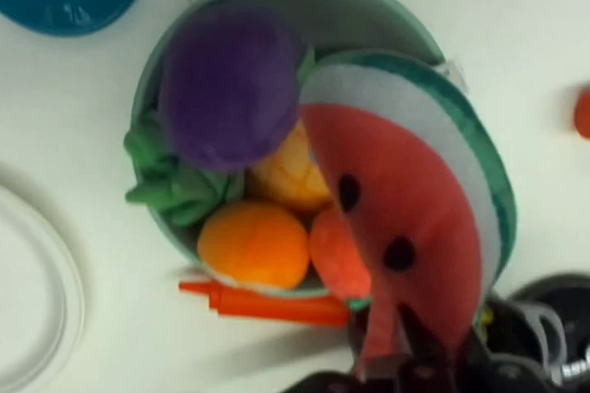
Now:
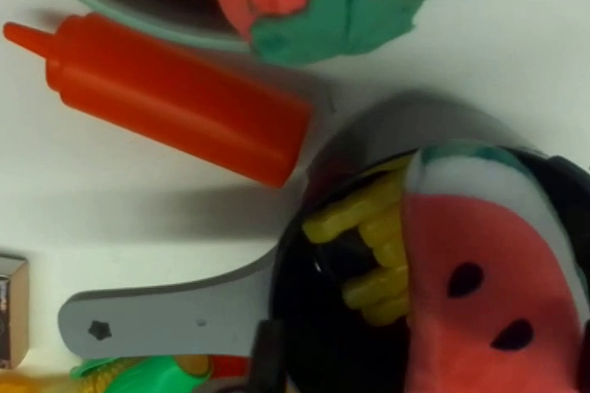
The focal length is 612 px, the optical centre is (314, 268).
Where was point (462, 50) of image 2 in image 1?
hidden
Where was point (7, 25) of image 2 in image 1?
[180, 283]
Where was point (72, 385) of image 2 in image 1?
out of view
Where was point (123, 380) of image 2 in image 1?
out of view
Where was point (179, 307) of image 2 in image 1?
out of view
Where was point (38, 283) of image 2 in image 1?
out of view
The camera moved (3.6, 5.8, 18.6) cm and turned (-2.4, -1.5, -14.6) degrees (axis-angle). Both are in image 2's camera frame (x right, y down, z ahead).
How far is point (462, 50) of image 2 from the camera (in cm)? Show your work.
Match in image 1: hidden, so can't triangulate
Estimated depth ≈ 23.7 cm
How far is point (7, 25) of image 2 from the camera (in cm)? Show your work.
Match in image 1: (180, 283)
Lens distortion: small
Without the rotation = (180, 283) rotated by (2.4, 1.5, 14.6) degrees = (200, 226)
Disparity in y = 226 − 25 = 201 px
Pixels from centre = 226 − 268 = -42 px
Depth = (focal length × move down − pixels from centre × move ahead) / disparity = (612 × 5.8 − (-42) × 18.6) / 201 = (3549.6 − (-781.2)) / 201 = 4330.8 / 201 = 21.5 cm
